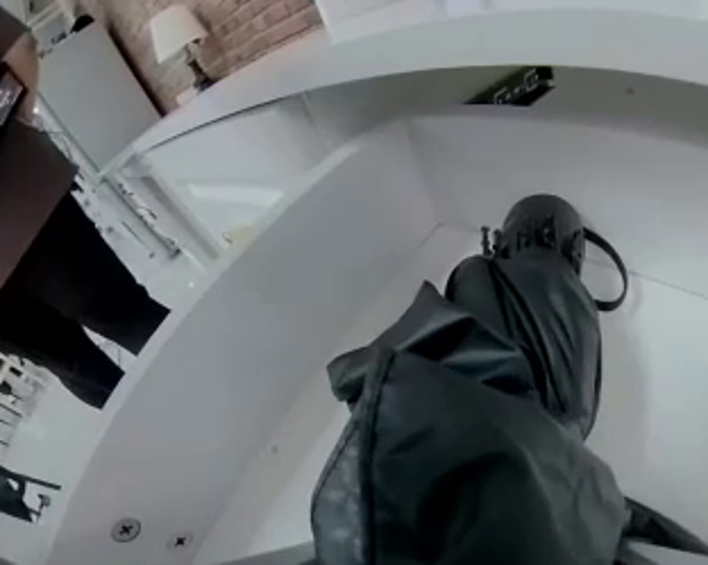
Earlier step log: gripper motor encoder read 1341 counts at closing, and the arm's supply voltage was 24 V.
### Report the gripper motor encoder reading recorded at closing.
The gripper motor encoder read 1341 counts at closing.

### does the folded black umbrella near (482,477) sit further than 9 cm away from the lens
no

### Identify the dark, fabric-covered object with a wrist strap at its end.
It is a folded black umbrella.

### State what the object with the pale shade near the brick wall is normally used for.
It is normally used to light up a room.

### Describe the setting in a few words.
Inside a white compartment in an indoor room.

